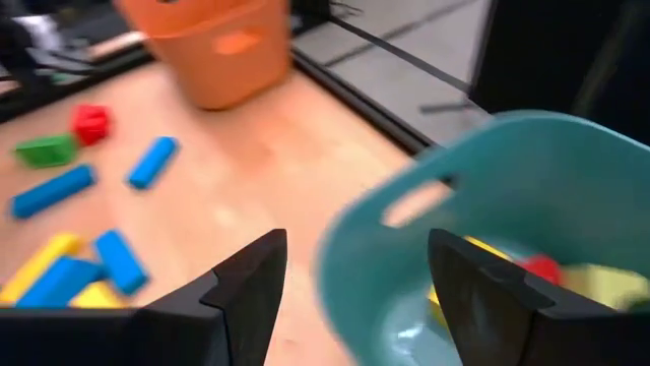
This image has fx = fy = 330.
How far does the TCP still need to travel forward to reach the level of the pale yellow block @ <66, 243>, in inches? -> approx. 7.4 inches
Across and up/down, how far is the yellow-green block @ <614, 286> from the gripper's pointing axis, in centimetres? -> right: 15.6 centimetres, then down: 6.6 centimetres
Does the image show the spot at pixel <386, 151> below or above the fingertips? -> above
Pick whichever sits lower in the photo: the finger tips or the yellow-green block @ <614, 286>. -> the yellow-green block @ <614, 286>
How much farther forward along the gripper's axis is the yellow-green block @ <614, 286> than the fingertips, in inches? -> approx. 2.4 inches
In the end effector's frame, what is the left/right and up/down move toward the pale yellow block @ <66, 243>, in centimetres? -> left: 27.4 centimetres, then down: 11.5 centimetres
